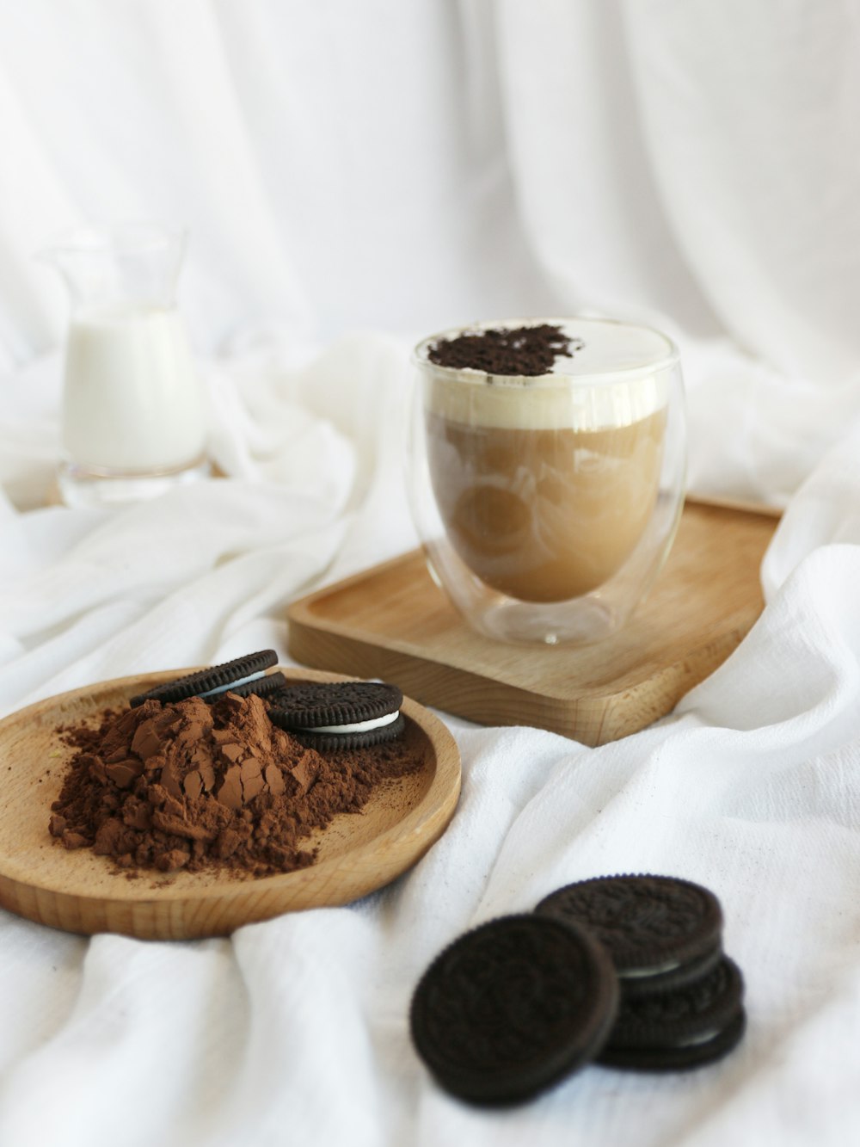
The brown wooden tray at (x=560, y=675) is at a depth of 57 centimeters.
The camera is separated from point (x=167, y=777) by 48 centimeters.
The z-distance from the camera to point (x=181, y=206) is 101 centimeters.
